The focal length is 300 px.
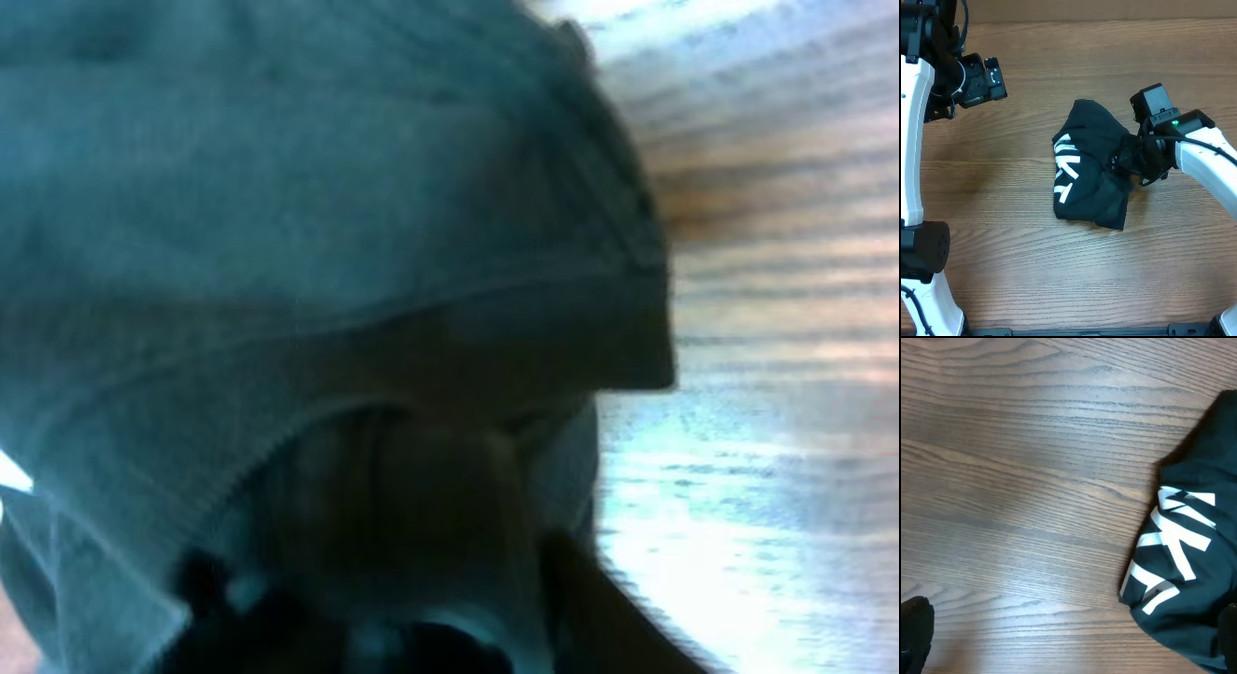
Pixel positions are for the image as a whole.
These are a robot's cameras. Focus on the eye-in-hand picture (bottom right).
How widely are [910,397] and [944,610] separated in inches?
9.53

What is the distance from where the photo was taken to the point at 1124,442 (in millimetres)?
337

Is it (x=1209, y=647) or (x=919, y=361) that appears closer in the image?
(x=919, y=361)

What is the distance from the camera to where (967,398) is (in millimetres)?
306

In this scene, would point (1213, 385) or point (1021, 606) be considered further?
point (1021, 606)

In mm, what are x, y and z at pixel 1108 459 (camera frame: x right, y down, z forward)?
(45, -52, 341)

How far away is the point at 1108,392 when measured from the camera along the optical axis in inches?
12.62

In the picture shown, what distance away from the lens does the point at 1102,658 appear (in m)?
0.42

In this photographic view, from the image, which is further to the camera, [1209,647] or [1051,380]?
[1209,647]

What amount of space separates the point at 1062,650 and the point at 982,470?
260 mm

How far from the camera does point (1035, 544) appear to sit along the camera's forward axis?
0.36 meters

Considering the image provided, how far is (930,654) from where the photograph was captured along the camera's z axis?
0.38 m

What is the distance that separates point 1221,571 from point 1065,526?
0.19m

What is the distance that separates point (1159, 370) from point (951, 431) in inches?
8.92

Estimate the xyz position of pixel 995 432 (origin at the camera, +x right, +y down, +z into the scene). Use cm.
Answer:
(-7.6, -7.6, 31.8)

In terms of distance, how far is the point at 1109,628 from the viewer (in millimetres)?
406

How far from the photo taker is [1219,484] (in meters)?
0.34
